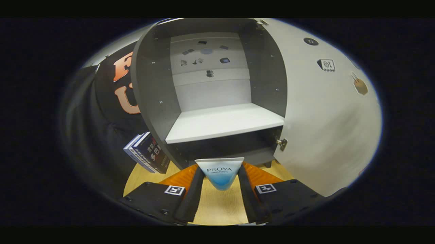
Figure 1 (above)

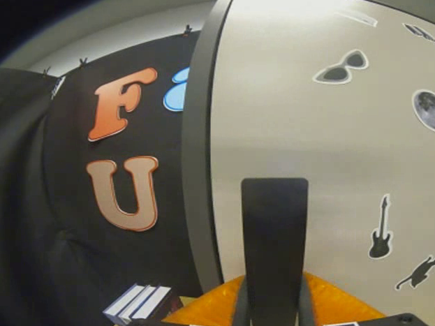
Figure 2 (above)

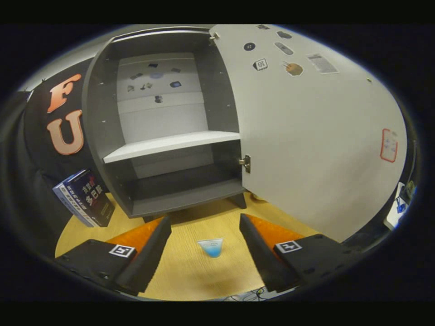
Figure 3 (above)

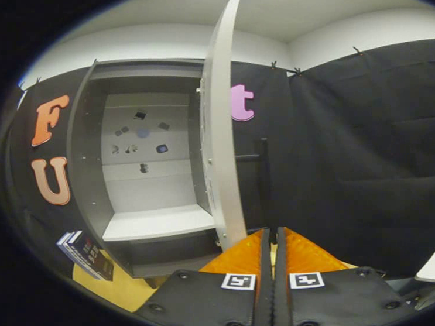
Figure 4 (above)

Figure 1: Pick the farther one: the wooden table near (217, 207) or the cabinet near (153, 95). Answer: the wooden table
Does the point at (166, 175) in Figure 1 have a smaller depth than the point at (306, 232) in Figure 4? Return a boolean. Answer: true
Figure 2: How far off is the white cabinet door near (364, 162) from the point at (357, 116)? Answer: 0.033 m
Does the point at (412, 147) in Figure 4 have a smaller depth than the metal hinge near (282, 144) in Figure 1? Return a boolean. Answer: false
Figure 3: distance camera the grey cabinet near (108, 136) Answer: 0.357 m
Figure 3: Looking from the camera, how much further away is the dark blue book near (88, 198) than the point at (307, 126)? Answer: 0.159 m
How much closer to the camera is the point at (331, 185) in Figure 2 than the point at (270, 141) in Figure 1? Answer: 0.379 m
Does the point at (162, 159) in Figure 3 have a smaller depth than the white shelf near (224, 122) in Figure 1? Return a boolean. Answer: false
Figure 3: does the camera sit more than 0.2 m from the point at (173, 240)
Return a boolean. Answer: true
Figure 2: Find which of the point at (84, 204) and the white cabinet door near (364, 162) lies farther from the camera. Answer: the point at (84, 204)
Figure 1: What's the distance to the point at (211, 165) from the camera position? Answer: 0.124 m
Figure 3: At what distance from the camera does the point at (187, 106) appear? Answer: 0.632 m
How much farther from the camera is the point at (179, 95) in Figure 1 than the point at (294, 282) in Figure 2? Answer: 0.428 m
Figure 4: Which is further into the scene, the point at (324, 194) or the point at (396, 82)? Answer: the point at (324, 194)
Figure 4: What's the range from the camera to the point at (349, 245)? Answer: 0.859 m
